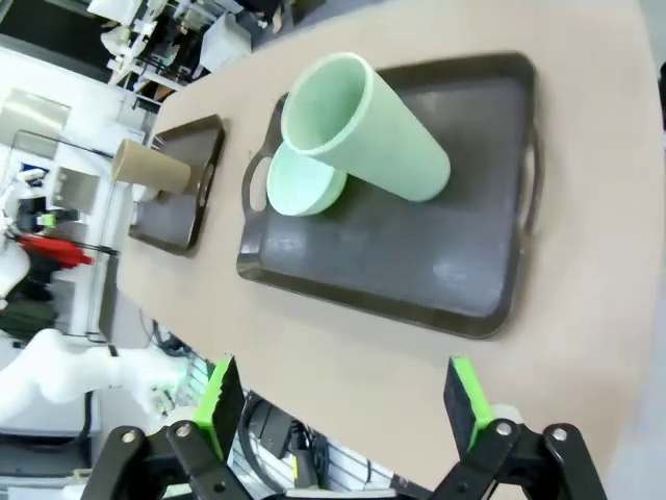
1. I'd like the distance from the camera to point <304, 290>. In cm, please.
44.4
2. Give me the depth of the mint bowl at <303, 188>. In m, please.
0.456
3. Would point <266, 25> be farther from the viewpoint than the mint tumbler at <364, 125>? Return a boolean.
True
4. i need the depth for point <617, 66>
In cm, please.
26.1
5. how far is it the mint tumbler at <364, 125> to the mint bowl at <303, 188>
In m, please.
0.218
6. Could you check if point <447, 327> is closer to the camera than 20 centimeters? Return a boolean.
False
